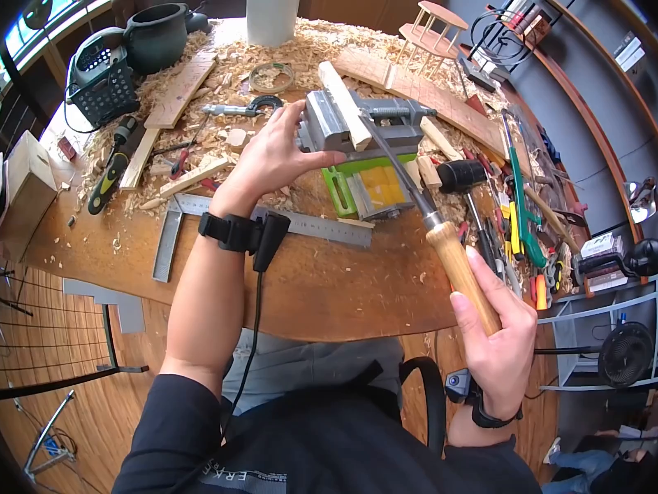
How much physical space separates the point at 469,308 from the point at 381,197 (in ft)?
0.64

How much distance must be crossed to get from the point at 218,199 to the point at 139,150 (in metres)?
0.23

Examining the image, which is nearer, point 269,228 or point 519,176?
point 269,228

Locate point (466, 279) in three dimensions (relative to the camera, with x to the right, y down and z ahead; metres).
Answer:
(0.119, 0.028, 0.195)

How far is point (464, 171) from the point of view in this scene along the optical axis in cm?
36.5

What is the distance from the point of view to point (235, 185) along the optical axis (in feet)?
0.78

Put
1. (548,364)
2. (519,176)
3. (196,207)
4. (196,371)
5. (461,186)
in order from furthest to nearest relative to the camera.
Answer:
(548,364)
(519,176)
(461,186)
(196,207)
(196,371)

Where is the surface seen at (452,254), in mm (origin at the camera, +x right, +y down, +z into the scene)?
(107, 7, 201)

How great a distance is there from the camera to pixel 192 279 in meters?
0.23

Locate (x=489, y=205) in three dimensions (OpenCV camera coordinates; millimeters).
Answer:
(326, -85, 435)

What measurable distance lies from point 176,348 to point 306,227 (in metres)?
0.23

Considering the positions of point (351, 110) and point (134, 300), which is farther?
point (134, 300)

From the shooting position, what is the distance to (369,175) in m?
0.34

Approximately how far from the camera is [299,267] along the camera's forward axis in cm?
33.5

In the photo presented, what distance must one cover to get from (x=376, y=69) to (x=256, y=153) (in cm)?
36.2

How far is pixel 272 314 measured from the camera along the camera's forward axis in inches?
12.25

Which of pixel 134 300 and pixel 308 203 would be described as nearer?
pixel 308 203

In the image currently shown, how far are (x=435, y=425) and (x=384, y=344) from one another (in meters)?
0.24

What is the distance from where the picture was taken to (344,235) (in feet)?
1.17

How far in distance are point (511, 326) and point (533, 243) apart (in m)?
0.38

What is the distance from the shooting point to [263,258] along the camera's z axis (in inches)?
11.32

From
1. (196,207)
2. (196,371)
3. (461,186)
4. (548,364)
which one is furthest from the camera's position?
(548,364)

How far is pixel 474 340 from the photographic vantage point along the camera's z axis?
0.17m
